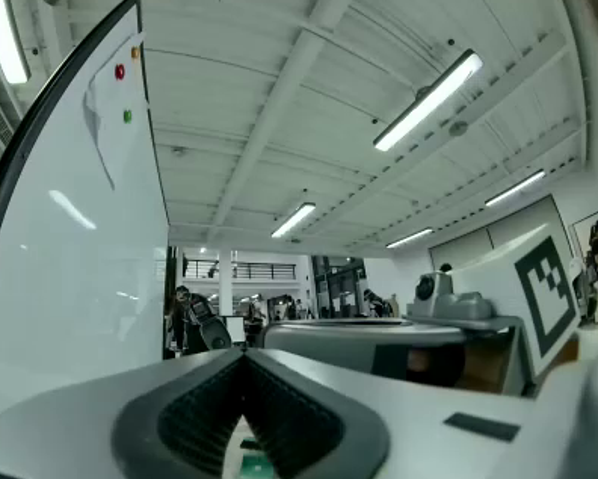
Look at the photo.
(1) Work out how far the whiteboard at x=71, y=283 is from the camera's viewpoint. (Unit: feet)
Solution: Close to 0.7ft.
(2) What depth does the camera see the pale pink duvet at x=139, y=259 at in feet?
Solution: This photo doesn't show any pale pink duvet.
